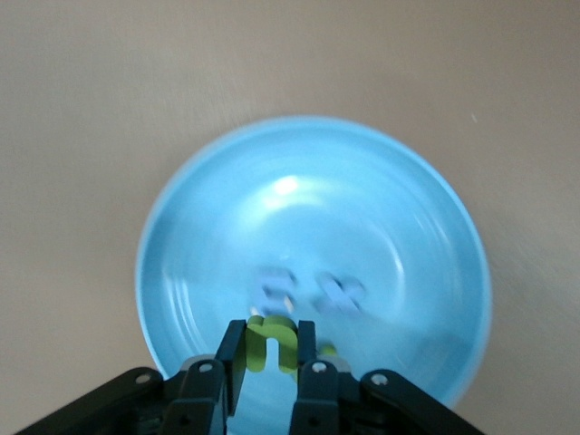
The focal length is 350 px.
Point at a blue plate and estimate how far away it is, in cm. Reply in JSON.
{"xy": [313, 217], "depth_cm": 21.1}
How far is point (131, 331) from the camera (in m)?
0.24
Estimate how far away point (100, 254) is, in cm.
23.5
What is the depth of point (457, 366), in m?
0.20
